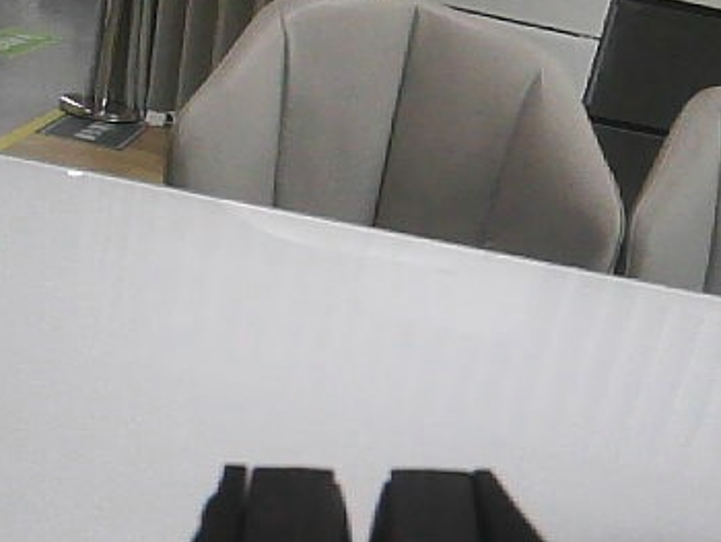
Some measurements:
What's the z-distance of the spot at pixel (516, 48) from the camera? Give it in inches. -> around 44.9 in
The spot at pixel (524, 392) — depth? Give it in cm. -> around 63.5 cm
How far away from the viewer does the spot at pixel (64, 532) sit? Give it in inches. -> around 16.4 in
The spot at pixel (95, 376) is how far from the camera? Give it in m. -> around 0.546 m
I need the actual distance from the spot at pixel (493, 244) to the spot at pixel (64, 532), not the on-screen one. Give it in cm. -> around 75.9 cm
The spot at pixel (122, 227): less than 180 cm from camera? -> yes
